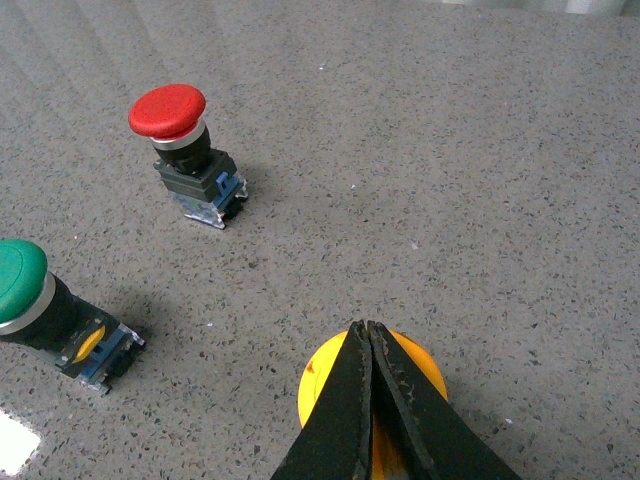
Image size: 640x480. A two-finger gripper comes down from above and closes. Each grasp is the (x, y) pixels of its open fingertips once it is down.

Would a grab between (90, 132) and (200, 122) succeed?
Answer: No

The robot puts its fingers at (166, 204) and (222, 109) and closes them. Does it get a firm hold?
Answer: Yes

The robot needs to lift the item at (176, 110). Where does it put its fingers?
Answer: [[134, 173], [237, 128]]

